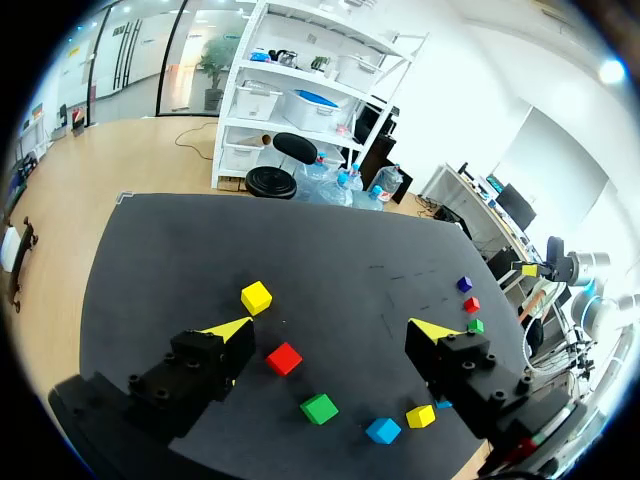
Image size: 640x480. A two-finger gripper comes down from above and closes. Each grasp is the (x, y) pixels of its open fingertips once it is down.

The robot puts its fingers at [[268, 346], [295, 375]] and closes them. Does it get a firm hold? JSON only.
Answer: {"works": true}

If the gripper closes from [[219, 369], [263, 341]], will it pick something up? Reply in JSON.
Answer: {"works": false, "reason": "misses"}

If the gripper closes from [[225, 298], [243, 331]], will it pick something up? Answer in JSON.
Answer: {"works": false, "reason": "misses"}

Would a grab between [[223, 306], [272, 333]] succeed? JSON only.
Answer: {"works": false, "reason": "slips"}

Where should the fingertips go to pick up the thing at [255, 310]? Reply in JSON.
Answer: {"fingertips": [[245, 282], [265, 323]]}

